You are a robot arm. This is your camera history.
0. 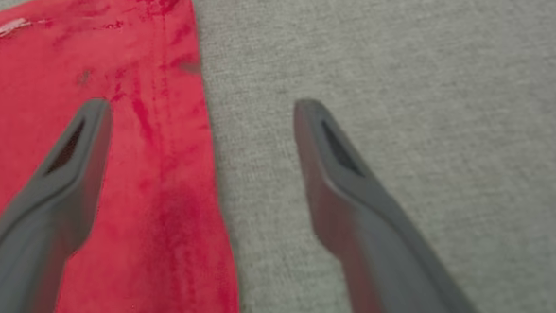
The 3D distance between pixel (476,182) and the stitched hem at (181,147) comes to three inches.
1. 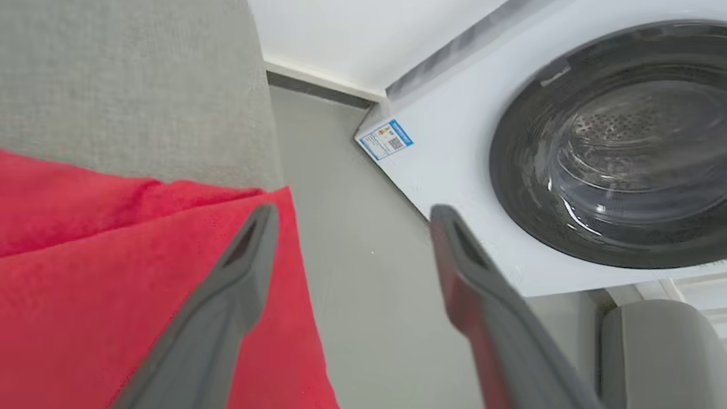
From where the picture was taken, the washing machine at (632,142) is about twenty-two inches away.
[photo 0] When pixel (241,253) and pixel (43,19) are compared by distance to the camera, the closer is pixel (241,253).
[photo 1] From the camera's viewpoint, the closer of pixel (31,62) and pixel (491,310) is pixel (491,310).
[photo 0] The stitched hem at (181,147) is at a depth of six inches.
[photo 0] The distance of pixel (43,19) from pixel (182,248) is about five inches.
